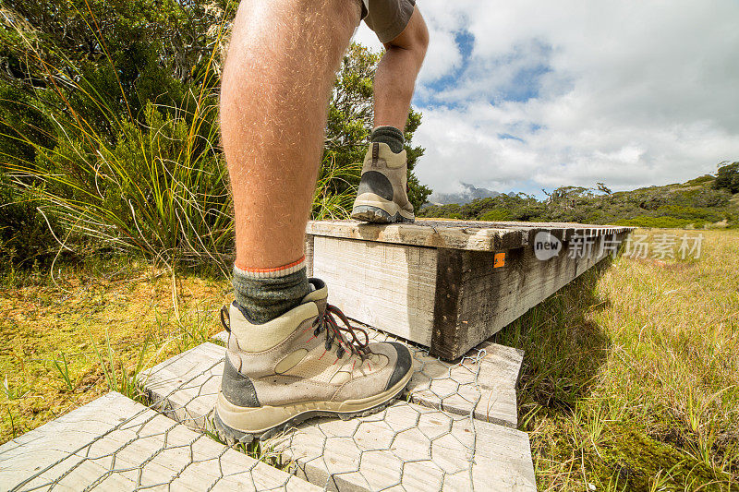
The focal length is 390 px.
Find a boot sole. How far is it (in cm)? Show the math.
Position in the image: (301, 415)
Endpoints: (214, 428), (405, 388)
Span in the image = √((405 − 214)² + (428 − 388)²) = 195 px
Real span ≈ 29.5 cm
Depth = focal length × real span / span in the image = 390 × 29.5 / 195 = 59.0 cm
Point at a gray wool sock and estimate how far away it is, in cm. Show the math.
Position in the image: (270, 292)
Endpoints: (236, 299), (308, 284)
Span in the image = √((308 − 236)² + (299 − 284)²) = 74 px
Real span ≈ 10.5 cm
Depth = focal length × real span / span in the image = 390 × 10.5 / 74 = 55.3 cm
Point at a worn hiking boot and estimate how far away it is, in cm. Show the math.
Position in the image: (302, 369)
Endpoints: (221, 384), (409, 351)
Span in the image = √((409 − 221)² + (384 − 351)²) = 191 px
Real span ≈ 28.8 cm
Depth = focal length × real span / span in the image = 390 × 28.8 / 191 = 58.8 cm
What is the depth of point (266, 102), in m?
0.49
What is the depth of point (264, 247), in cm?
52.0
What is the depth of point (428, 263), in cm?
75.0
